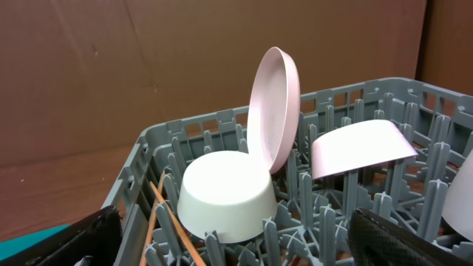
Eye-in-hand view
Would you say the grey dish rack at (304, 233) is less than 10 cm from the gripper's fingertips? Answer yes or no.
no
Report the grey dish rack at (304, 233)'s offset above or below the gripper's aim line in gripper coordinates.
15.4 cm down
